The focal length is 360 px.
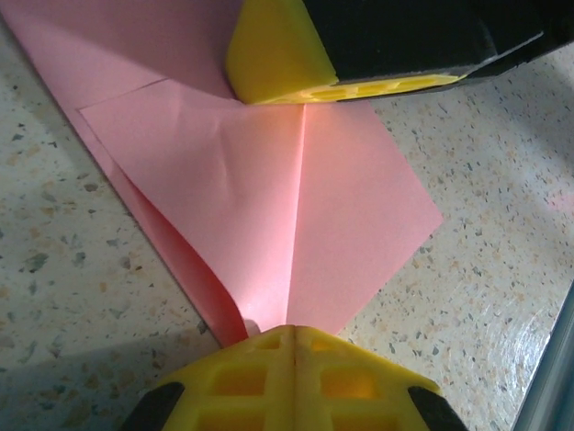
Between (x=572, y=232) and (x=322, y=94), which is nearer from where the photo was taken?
(x=322, y=94)

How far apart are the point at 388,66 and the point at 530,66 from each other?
201mm

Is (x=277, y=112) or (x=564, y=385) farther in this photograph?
(x=564, y=385)

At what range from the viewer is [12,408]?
0.07 metres

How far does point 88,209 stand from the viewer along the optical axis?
85 mm

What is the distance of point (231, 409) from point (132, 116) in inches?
3.03

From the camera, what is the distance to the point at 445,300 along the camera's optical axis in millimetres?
131

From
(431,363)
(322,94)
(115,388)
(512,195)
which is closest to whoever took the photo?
(115,388)

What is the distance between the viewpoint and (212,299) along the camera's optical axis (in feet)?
0.30

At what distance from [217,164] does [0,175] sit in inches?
1.98

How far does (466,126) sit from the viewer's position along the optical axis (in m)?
0.17

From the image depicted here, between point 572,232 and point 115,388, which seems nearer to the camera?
point 115,388

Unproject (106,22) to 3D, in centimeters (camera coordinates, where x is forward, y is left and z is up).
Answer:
(10.0, 5.1, 5.4)

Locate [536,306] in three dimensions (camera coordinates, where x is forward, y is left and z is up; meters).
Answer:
(0.156, -0.111, -0.040)

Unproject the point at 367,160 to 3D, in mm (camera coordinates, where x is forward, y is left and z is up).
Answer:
(133, -30, 20)

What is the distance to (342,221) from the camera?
0.390 feet

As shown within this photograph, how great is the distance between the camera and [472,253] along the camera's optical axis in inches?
5.73

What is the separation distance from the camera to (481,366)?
130mm

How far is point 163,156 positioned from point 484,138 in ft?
0.50

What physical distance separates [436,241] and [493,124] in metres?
0.09

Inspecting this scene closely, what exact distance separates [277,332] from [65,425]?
1.86 inches

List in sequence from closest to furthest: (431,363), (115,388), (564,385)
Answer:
(115,388)
(431,363)
(564,385)

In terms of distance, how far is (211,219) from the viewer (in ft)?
0.32
